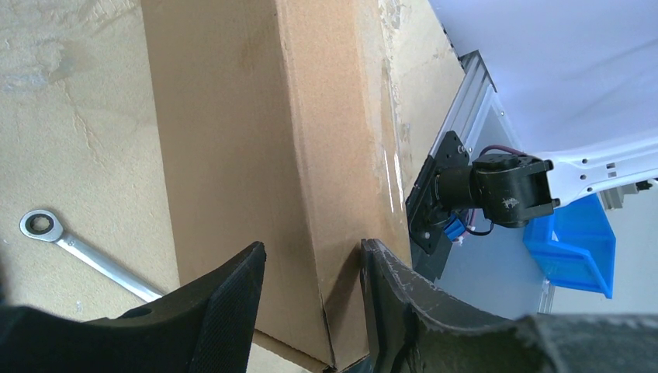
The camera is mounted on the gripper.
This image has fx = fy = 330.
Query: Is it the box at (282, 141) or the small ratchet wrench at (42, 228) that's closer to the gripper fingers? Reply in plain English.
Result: It's the box.
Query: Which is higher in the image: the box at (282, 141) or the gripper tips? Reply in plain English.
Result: The box at (282, 141) is higher in the image.
